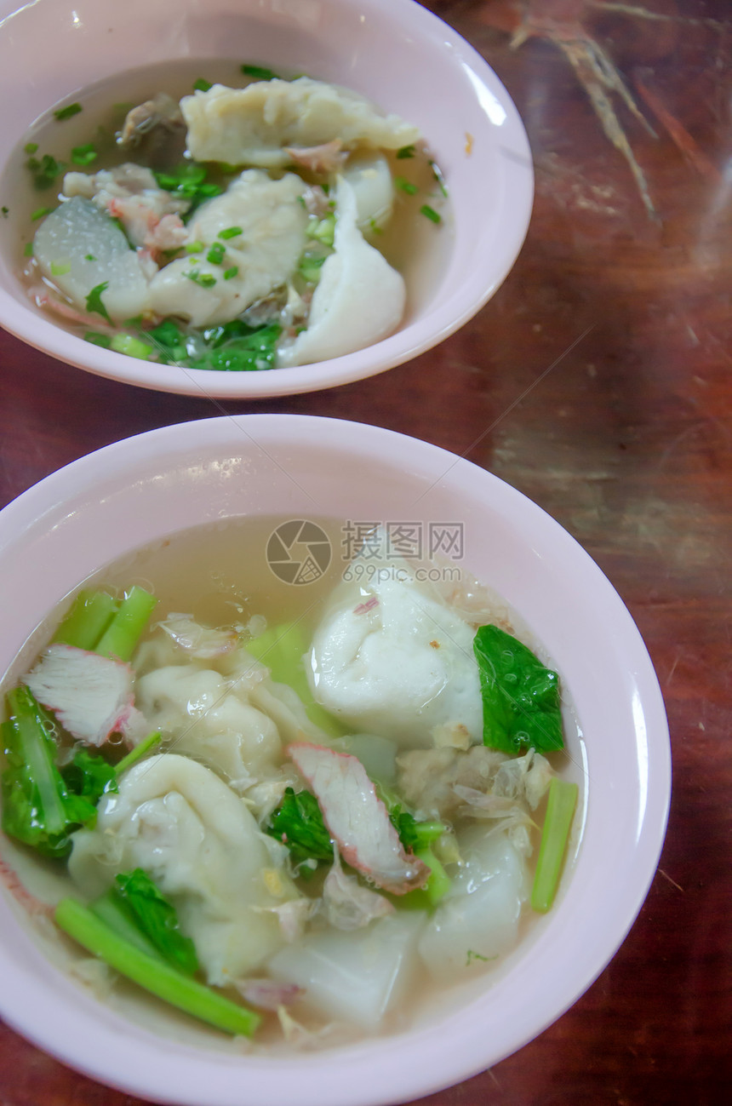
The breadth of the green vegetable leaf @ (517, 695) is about 2.0 cm.
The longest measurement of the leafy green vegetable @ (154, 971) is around 5.0 cm.
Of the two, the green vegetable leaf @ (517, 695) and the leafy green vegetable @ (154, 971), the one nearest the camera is the leafy green vegetable.
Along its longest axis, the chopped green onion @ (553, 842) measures 3.2 cm.
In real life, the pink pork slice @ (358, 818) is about 4.3 cm long.
